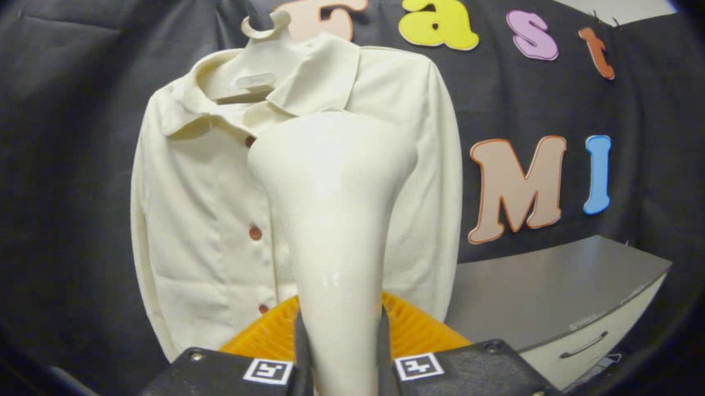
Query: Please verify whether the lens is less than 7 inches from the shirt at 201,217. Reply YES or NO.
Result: NO.
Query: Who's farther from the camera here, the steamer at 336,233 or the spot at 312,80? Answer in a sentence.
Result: For the steamer at 336,233 versus the spot at 312,80, the deeper object is the spot at 312,80.
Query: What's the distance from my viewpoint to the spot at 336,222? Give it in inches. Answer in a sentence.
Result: Along the camera's viewing axis, the spot at 336,222 is 4.3 inches out.
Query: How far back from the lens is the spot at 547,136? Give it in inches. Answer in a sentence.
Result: Relative to the camera, the spot at 547,136 sits at a depth of 23.1 inches.
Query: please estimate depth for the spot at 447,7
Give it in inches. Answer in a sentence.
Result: Seen from the camera, the spot at 447,7 lies at a depth of 21.0 inches.
